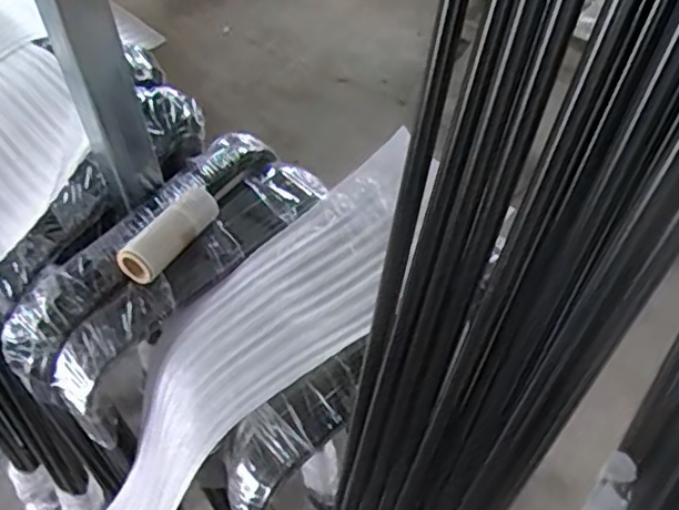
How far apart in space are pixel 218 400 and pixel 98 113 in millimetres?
291

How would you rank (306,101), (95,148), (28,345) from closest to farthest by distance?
(28,345), (95,148), (306,101)

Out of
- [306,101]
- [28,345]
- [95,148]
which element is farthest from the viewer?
[306,101]

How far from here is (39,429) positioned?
1016 millimetres

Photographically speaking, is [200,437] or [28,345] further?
[28,345]

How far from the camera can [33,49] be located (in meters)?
0.851

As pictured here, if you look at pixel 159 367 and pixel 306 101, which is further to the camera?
pixel 306 101

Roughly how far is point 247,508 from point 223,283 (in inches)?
7.79

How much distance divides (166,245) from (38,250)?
132mm

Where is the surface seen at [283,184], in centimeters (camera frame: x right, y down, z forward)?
(-5.7, -7.2, 72.6)

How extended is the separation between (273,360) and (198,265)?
150mm

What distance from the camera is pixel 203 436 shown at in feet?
1.749

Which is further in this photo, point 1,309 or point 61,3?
point 1,309

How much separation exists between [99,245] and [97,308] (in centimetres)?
6.7

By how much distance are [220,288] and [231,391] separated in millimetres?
116

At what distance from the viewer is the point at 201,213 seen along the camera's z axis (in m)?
0.660

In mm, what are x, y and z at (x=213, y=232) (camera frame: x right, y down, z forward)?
(-120, -22, 676)

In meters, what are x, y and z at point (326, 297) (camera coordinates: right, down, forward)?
(-0.011, 0.037, 0.612)

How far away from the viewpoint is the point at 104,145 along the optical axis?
26.51 inches

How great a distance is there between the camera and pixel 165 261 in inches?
25.26

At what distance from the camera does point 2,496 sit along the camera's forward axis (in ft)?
4.378

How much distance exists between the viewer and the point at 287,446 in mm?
540

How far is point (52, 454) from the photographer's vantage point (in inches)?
41.32
